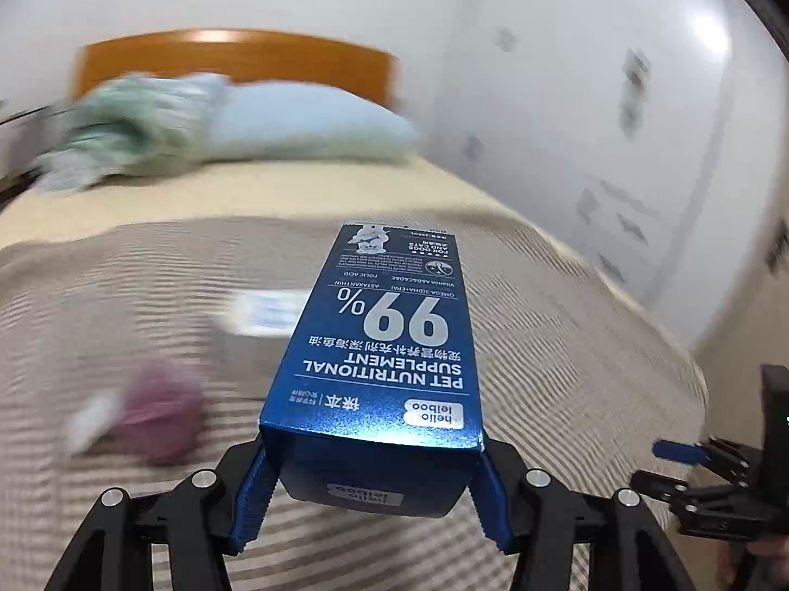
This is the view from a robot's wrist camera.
**I'm curious how wide the blue pet-supplement box at (372, 417) is.**
around 5.9cm

**If I'm looking through this camera, how far away is the blue pet-supplement box at (372, 417)?**
around 8.6cm

